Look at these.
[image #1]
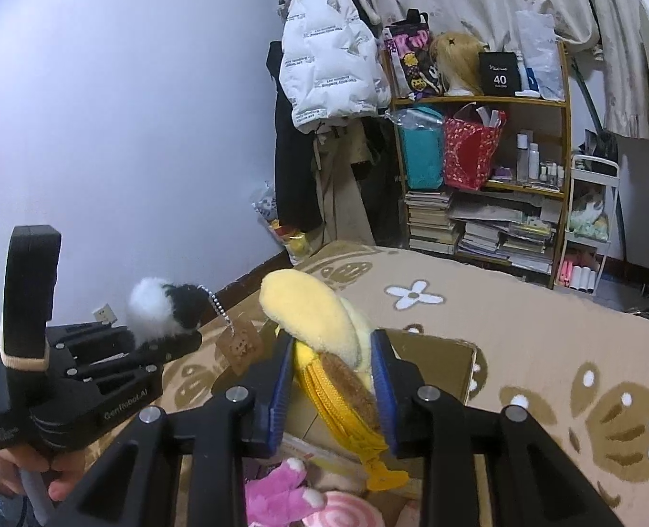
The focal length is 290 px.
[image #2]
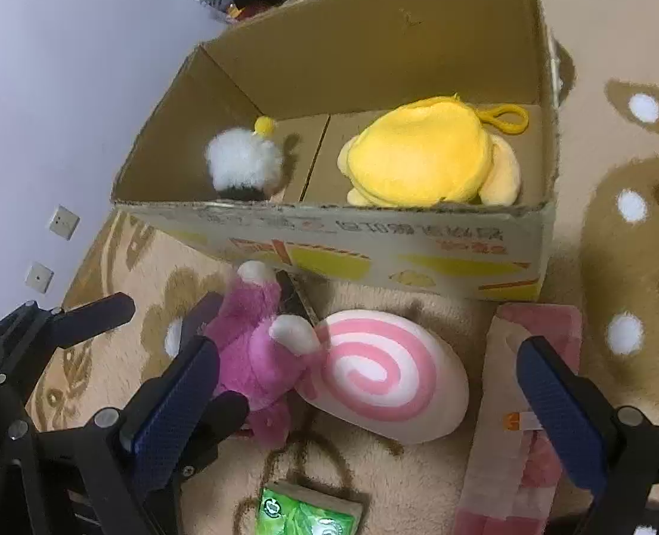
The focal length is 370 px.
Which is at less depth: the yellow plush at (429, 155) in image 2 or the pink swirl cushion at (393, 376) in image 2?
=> The pink swirl cushion is closer.
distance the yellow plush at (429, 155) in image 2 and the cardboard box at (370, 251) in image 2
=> Straight line: 66 mm.
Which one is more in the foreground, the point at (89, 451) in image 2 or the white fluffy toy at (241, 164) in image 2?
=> The point at (89, 451) in image 2, I think.
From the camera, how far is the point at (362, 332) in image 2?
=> 165 mm or so.
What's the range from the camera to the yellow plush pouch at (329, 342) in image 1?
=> Roughly 114 mm from the viewpoint.
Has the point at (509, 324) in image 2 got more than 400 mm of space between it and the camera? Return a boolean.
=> false
